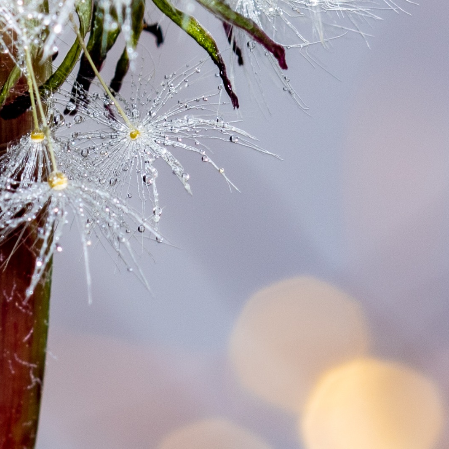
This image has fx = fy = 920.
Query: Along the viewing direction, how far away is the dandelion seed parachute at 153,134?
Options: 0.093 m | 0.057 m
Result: 0.057 m
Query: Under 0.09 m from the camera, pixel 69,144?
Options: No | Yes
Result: Yes
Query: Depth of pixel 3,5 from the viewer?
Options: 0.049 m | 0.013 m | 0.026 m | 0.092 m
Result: 0.049 m
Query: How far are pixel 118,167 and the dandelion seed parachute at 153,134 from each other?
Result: 0.003 m.
